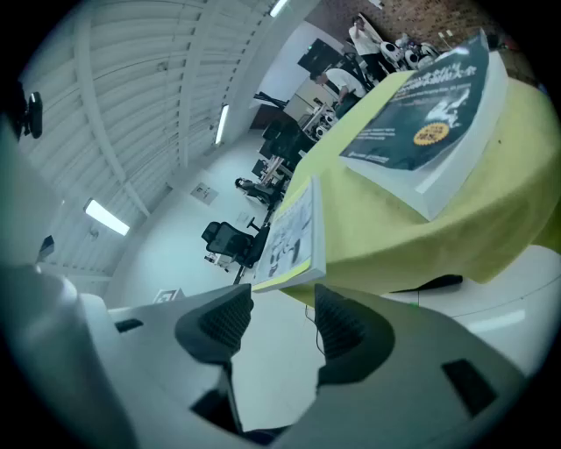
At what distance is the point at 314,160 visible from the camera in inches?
18.24

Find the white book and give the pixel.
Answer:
(292,234)

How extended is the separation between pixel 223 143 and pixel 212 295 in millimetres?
5128

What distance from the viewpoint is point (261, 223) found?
147.16 inches

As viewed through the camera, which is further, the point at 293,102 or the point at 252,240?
the point at 293,102

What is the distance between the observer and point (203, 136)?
3078 mm

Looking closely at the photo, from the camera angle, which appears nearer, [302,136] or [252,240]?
[302,136]

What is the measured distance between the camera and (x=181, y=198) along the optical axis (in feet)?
9.62

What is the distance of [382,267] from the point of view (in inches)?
4.75

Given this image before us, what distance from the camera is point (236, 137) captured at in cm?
417.3

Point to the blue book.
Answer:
(429, 122)

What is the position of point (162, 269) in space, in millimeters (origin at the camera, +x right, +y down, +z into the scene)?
(-2649, 1047, 2311)

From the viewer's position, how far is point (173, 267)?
2.44 metres

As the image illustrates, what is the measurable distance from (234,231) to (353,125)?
1997 mm

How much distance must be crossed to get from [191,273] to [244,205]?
86.44 inches

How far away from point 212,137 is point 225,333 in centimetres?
484.7

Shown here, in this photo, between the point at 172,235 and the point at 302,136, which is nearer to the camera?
the point at 302,136

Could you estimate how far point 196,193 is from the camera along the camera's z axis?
314.4cm

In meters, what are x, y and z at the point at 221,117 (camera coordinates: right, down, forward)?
(-1.460, -2.602, 2.611)
